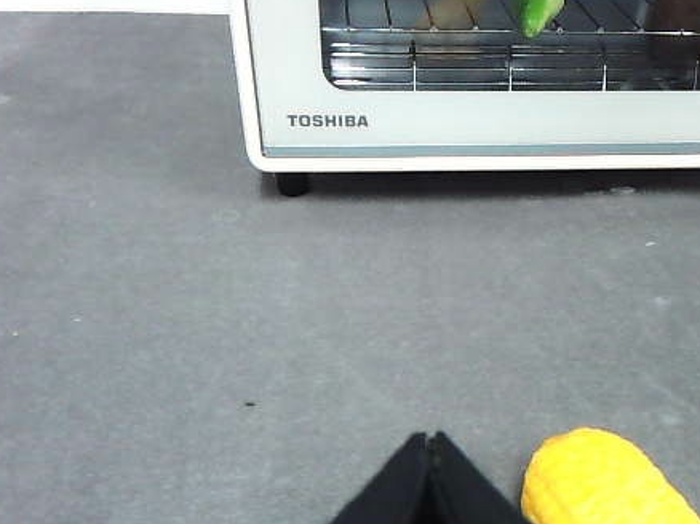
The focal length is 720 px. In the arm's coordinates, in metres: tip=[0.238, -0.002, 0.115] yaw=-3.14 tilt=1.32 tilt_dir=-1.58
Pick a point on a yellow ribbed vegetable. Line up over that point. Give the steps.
Yellow ribbed vegetable: pixel (625, 515)
Where the gripper would land: below the image
Error right in the image ≈ 0.055 m
Error up in the image ≈ 0.046 m
Image right, in the arm's axes = (cos(yaw), sin(yaw)) = (cos(-3.14), sin(-3.14)) = (-1.000, -0.002)
Image up, in the arm's axes = (-sin(yaw), cos(yaw)) = (0.002, -1.000)
Move = error right × image right + error up × image up = 0.055 × (-1.000, -0.002) + 0.046 × (0.002, -1.000) = (-0.055, -0.046) m
Target = tip + move = (0.238, -0.002) + (-0.055, -0.046) = (0.183, -0.048) m
Length of the move = √((-0.055)² + (-0.046)²) = 0.072 m
Lined up already (within 0.02 m)? 0.072 ≥ 0.02, so no
